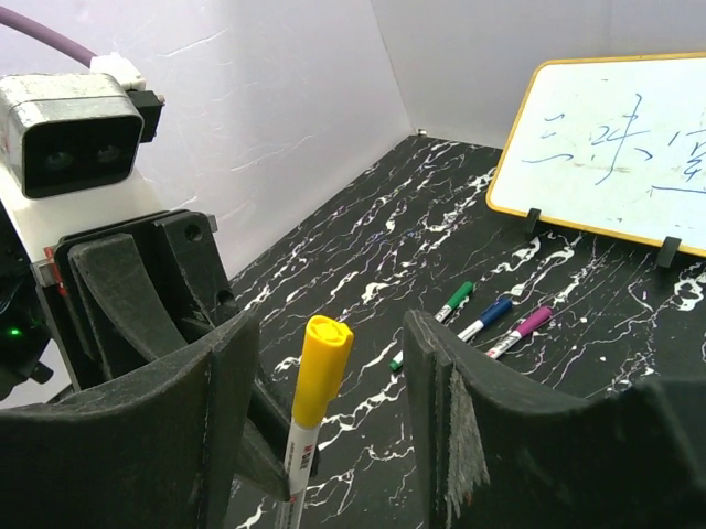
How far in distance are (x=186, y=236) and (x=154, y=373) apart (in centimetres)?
11.4

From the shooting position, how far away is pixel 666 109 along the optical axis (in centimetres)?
46.4

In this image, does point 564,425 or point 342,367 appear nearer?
point 564,425

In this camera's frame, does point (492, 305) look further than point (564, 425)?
Yes

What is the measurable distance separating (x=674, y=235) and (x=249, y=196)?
23.64 inches

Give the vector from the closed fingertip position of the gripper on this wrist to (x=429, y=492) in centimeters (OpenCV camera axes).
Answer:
(2.6, 3.7, -4.6)

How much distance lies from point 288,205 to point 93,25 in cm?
38.2

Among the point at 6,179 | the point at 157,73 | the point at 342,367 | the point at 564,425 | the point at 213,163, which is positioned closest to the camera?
the point at 564,425

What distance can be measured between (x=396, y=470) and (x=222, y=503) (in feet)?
1.097

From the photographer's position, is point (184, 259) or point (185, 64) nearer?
point (184, 259)

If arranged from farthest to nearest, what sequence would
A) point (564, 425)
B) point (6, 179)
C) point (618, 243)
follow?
point (618, 243), point (6, 179), point (564, 425)

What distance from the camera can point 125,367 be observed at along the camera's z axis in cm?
17.6

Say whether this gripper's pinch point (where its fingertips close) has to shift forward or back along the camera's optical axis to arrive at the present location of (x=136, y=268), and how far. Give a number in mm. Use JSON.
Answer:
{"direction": "forward", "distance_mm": 21}

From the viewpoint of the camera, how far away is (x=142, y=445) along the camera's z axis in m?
0.061

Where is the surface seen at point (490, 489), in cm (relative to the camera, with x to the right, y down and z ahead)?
(2.1, 3.4, 6.5)

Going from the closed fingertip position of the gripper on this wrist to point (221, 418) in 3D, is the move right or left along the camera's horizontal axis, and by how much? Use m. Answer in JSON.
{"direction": "left", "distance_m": 0.022}

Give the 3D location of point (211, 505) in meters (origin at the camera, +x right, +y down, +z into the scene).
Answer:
(-0.031, 0.051, 0.093)

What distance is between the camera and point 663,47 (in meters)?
0.489

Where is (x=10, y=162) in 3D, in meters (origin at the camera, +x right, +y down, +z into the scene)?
(-0.126, -0.039, 0.158)

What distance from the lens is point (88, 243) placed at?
165mm

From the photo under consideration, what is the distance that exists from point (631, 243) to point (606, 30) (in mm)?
263

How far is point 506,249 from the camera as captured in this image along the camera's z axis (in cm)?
55.1

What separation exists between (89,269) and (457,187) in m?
0.605

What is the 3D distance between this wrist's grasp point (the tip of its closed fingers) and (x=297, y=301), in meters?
0.491

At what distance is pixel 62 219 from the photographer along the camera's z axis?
0.173 metres

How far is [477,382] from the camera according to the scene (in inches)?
3.19

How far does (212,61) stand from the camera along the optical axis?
2.114ft
